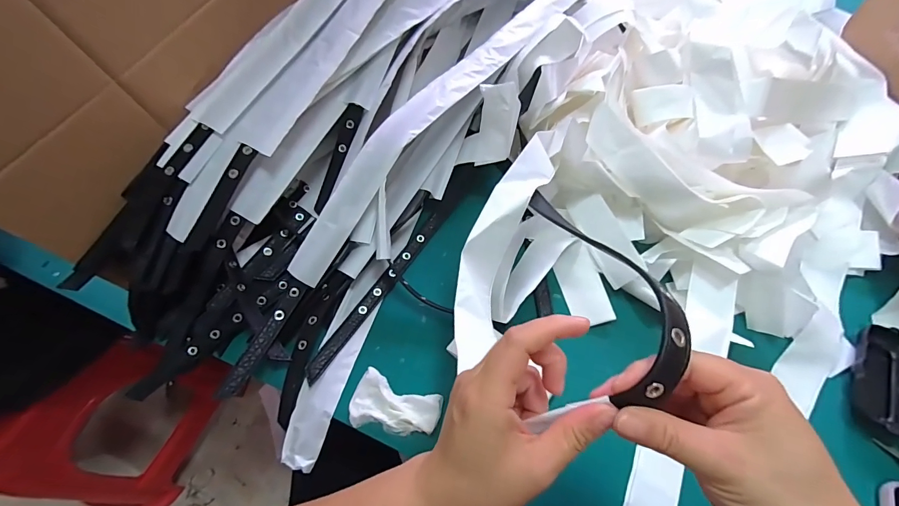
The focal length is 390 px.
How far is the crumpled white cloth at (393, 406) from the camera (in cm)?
40.6
